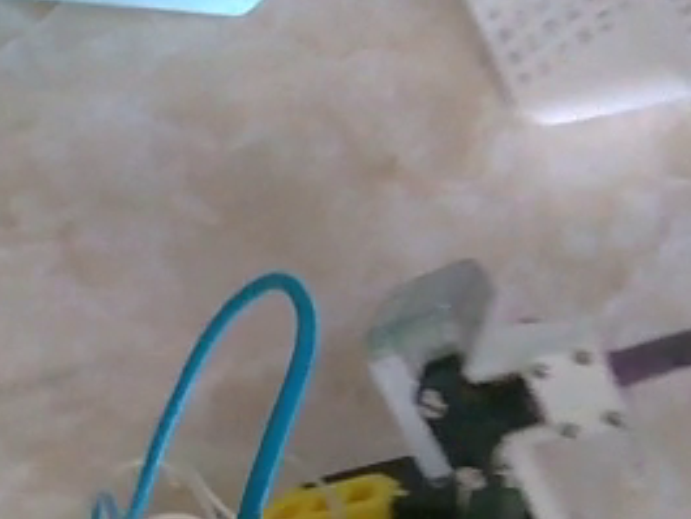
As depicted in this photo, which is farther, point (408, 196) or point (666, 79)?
point (408, 196)

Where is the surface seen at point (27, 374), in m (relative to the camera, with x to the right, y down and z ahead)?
(-0.094, 0.034, 0.296)

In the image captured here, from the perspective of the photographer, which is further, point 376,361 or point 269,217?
point 269,217

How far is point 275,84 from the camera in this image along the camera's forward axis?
0.38 m

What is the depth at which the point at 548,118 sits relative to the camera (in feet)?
1.43

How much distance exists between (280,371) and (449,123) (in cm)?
13.6

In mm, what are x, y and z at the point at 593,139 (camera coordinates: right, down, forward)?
(108, -53, 465)

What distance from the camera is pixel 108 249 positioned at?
0.32 meters

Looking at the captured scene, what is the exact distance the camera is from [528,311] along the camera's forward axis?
1.350 ft

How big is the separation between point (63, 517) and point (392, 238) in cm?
16.0

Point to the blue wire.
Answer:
(303, 335)

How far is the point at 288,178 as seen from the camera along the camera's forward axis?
0.37m

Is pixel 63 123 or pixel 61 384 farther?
pixel 63 123

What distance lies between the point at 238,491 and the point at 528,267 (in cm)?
15.7

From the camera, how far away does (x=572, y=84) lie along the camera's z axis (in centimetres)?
40.4

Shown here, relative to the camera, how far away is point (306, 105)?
1.258ft

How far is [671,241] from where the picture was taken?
0.47m
